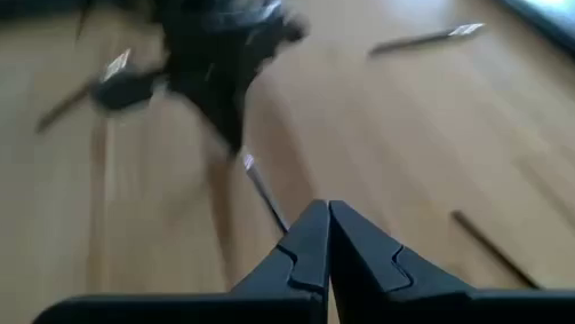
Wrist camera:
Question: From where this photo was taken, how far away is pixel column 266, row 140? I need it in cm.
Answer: Depth: 35.4 cm.

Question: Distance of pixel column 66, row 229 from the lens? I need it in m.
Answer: Around 0.307 m.

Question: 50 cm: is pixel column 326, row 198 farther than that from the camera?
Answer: Nope

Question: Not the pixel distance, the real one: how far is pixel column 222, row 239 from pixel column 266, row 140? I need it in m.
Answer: Roughly 0.106 m.

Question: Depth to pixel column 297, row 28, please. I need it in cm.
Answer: That's 32.5 cm.

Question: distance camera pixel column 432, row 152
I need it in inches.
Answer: Pixel column 432, row 152 sits about 13.1 in away.

